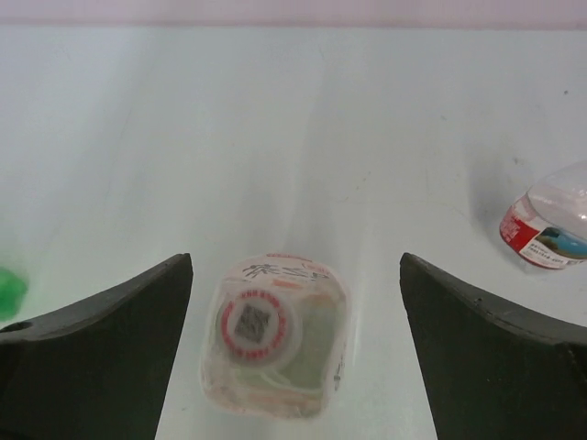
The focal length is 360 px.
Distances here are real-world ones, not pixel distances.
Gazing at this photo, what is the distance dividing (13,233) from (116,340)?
443mm

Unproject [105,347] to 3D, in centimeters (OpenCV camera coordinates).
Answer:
(-4.5, 3.0, 8.4)

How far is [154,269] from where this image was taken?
125mm

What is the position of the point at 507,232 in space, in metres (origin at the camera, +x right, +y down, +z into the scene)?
(0.201, 0.010, 0.340)

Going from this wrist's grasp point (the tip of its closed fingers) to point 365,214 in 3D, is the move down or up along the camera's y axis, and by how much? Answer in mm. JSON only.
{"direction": "up", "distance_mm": 26}

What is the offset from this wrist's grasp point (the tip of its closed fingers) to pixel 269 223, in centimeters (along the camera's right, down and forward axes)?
(-3.0, -1.6, 25.2)

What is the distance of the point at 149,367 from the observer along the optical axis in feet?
0.35

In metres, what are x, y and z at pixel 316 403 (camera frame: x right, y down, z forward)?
(0.017, 0.161, 0.316)

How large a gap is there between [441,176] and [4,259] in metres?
0.51

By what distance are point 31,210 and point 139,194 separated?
0.14 meters

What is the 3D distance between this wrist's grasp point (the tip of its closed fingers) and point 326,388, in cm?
21.9

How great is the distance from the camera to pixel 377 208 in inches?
15.78

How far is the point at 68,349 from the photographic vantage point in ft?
0.23

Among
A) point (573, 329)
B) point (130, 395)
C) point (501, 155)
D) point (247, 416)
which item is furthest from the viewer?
point (501, 155)

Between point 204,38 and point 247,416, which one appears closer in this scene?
point 247,416

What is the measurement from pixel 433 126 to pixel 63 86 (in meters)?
0.54

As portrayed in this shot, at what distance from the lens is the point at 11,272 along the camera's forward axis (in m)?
0.39

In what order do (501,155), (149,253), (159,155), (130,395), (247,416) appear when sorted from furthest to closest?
(159,155) > (501,155) > (149,253) > (247,416) > (130,395)

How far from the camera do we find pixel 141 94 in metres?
0.51

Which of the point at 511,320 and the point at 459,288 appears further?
the point at 459,288

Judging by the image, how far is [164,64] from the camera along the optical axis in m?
0.54

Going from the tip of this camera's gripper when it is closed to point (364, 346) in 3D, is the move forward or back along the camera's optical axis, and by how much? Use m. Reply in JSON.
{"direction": "forward", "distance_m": 0.186}

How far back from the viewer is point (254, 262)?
15.01 inches

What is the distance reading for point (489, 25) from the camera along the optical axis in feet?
1.71

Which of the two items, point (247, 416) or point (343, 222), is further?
point (343, 222)

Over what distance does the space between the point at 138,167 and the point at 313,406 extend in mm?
345

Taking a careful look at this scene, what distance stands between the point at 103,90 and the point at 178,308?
51.2 centimetres
